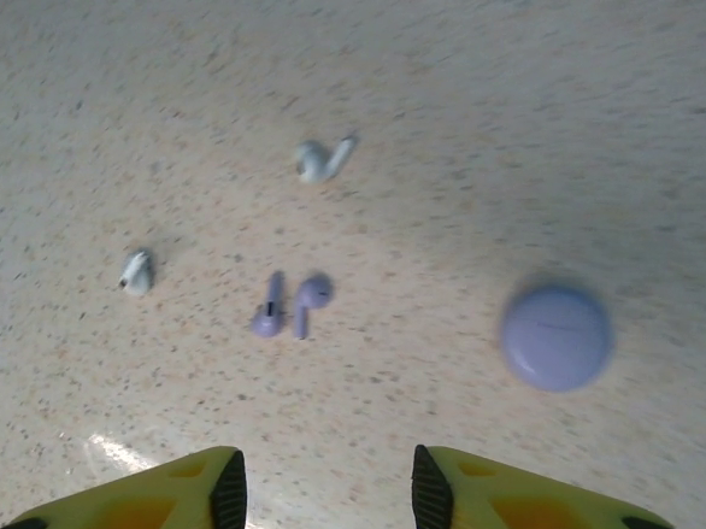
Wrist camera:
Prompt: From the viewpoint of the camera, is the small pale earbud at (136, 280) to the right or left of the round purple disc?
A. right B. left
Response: B.

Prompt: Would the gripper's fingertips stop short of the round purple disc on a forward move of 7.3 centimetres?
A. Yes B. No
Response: A.

